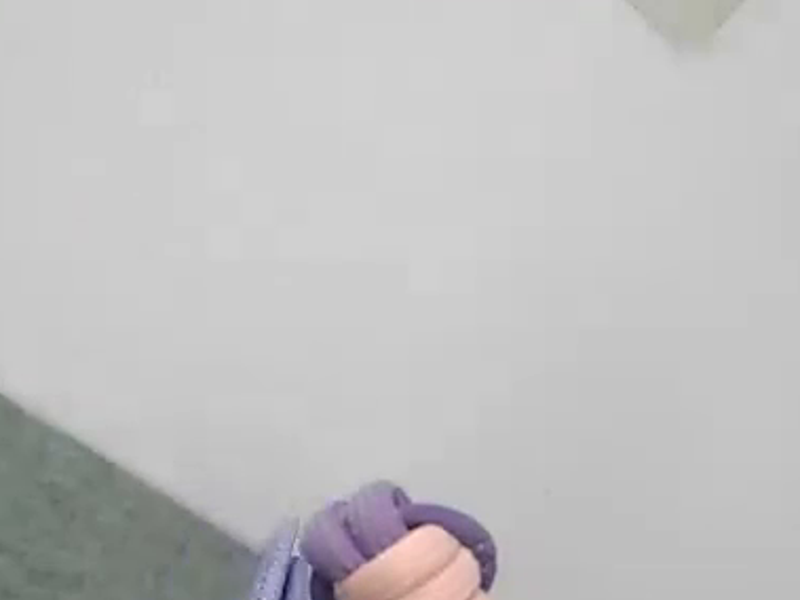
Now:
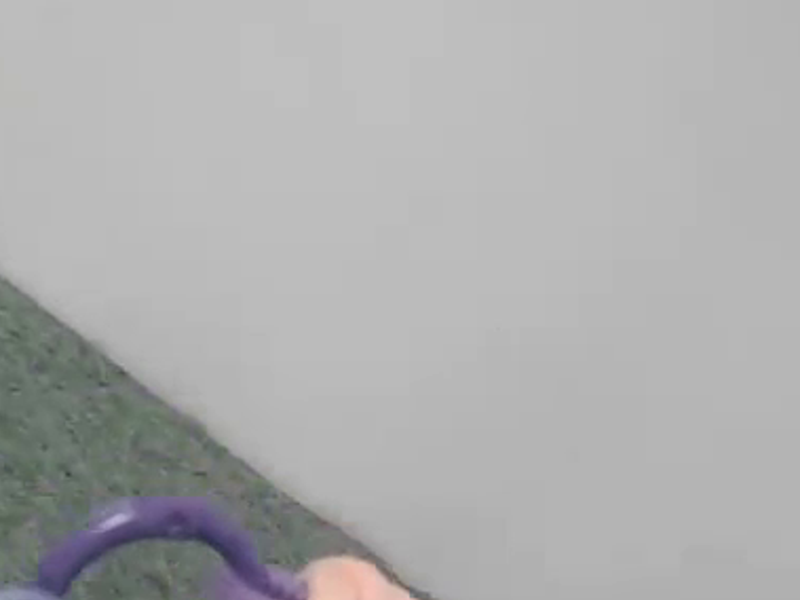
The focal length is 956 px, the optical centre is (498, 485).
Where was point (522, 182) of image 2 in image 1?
[597, 399]
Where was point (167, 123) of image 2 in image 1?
[322, 386]
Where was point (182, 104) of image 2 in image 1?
[332, 372]
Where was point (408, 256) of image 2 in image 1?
[511, 464]
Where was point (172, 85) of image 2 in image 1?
[324, 359]
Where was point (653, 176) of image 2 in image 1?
[704, 384]
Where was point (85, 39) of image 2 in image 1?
[262, 334]
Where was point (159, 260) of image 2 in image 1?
[319, 485]
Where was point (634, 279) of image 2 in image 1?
[700, 466]
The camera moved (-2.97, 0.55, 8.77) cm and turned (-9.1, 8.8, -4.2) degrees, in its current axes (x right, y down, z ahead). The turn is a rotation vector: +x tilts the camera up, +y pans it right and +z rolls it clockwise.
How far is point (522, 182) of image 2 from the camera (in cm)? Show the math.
Same point in image 1: (597, 399)
Lens distortion: small
Corrected for the turn = (597, 399) rotated by (9.1, -8.8, 4.2) degrees = (462, 245)
Disparity in y = 245 - 182 = 63 px
Pixels from centre = 245 - 485 = -240 px
Depth = (focal length × move down - pixels from centre × move ahead) / disparity = (956 × 0.55 - (-240) × 8.77) / 63 = (525.8 - (-2104.8)) / 63 = 2630.6 / 63 = 41.8 cm
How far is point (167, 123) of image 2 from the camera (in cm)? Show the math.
Same point in image 1: (322, 386)
Lens distortion: small
Corrected for the turn = (322, 386) rotated by (9.1, -8.8, 4.2) degrees = (170, 201)
Disparity in y = 201 - 123 = 78 px
Pixels from centre = 201 - 485 = -284 px
Depth = (focal length × move down - pixels from centre × move ahead) / disparity = (956 × 0.55 - (-284) × 8.77) / 78 = (525.8 - (-2490.68)) / 78 = 3016.48 / 78 = 38.7 cm
